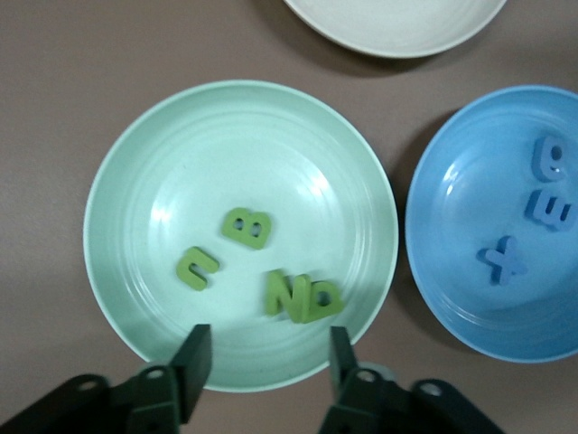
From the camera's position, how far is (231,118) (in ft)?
0.77

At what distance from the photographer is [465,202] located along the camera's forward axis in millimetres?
265

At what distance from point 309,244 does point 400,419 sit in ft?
0.50

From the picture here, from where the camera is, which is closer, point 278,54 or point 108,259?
point 108,259

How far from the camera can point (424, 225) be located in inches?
9.99

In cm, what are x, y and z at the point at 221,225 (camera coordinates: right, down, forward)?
(-4.8, 0.3, 24.2)

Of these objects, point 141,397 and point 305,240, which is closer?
point 141,397

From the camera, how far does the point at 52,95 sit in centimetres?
23.1

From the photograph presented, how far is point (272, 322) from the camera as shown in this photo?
247 millimetres

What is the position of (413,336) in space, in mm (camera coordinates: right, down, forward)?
(92, 88, 266)

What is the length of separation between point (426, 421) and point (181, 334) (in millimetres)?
177

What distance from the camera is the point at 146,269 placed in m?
0.23

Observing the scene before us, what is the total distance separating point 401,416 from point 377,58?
0.783ft

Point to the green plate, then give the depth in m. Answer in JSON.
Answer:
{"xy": [136, 181], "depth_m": 0.227}

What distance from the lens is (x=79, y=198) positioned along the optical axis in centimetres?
23.4

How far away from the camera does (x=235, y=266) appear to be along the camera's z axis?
244 mm

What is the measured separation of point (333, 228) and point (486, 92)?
162mm
